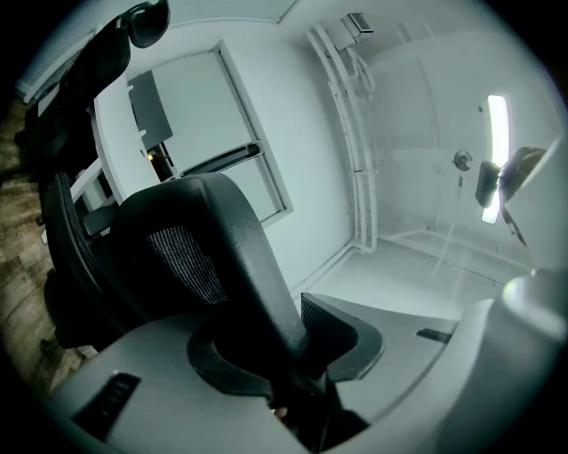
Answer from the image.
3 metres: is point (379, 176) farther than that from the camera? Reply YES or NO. NO
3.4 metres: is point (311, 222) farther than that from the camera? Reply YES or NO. NO
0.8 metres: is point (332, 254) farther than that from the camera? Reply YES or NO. YES
